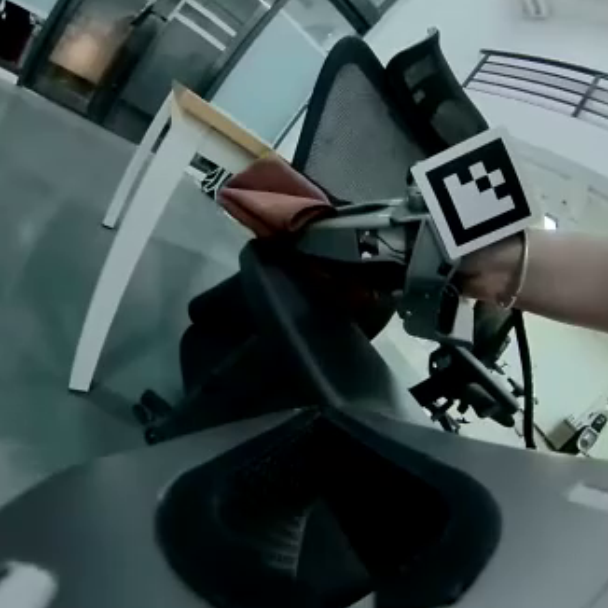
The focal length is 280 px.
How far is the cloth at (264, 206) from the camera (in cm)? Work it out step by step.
Real size ≈ 6.8 cm
Edges: (244, 227), (297, 174)
Apparent size = sqrt((297 - 244)^2 + (227 - 174)^2) = 75 px
Distance = focal length * real size / apparent size = 280 * 6.8 / 75 = 25.4 cm
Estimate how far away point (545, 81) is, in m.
2.289
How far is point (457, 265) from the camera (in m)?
0.174
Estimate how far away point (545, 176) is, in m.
2.749
